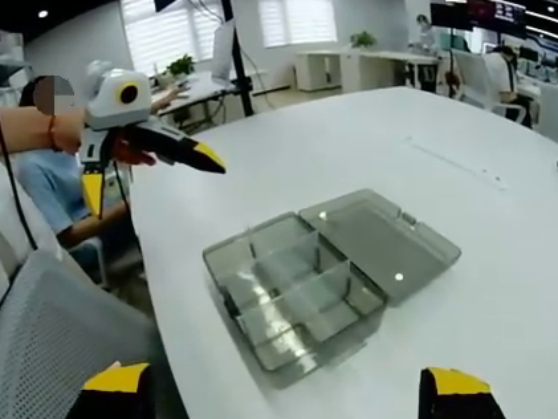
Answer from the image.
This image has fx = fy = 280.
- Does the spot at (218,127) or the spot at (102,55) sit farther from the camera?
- It would be the spot at (102,55).
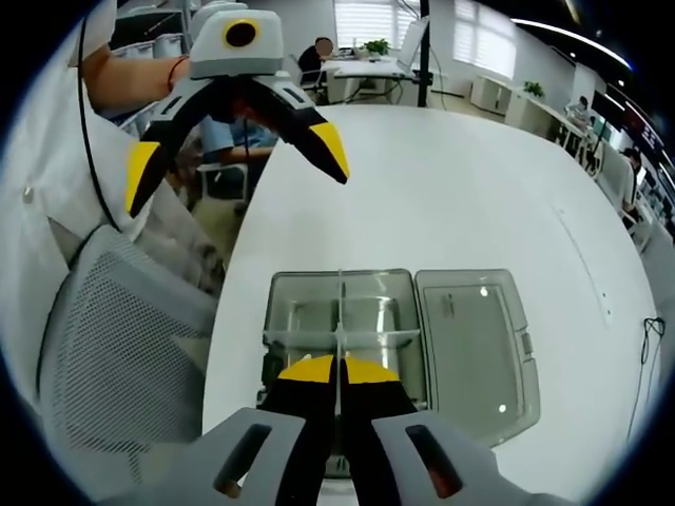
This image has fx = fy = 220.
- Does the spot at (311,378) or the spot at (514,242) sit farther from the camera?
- It would be the spot at (514,242).
